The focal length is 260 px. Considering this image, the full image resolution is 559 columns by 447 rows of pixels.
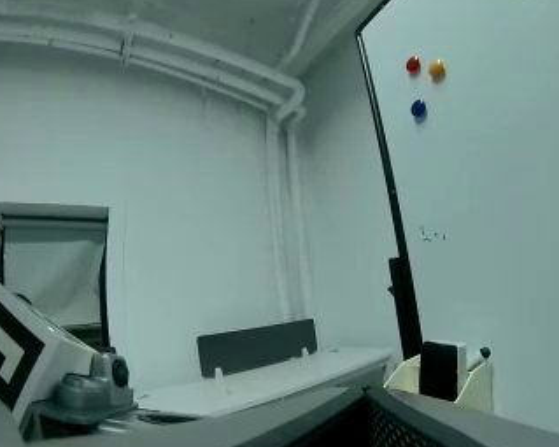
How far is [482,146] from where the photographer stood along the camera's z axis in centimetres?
27.9

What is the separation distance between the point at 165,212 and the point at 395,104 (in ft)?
5.480

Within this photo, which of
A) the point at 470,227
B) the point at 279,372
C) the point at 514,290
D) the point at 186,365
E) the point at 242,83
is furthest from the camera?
the point at 242,83

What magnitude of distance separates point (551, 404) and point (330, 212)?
1.951 meters

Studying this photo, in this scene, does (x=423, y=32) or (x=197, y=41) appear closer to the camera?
(x=423, y=32)

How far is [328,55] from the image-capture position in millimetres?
2332

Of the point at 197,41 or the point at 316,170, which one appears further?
the point at 316,170

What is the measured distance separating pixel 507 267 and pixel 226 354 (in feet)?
5.358

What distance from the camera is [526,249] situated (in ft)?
0.698

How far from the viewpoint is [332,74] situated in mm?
2234

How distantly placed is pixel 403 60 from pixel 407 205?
11.10 inches

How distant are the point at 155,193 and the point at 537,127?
6.425 ft

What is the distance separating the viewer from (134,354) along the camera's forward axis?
4.703 feet

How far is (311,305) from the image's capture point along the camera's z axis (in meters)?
2.040

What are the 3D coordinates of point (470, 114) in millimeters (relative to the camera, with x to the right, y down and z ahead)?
(251, -165, 297)

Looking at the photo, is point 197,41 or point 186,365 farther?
point 197,41

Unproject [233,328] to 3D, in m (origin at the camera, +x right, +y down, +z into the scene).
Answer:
(-0.330, 0.690, 1.751)

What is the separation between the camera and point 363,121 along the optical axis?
70.28 inches

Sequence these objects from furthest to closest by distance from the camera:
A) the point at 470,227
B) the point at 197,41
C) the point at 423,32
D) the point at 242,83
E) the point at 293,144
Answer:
the point at 293,144 → the point at 242,83 → the point at 197,41 → the point at 423,32 → the point at 470,227

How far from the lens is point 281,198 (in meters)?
2.262

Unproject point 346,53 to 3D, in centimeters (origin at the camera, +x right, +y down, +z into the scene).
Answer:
(47.3, -146.1, 207.0)

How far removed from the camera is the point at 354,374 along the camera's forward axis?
1195 mm

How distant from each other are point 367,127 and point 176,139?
4.476ft
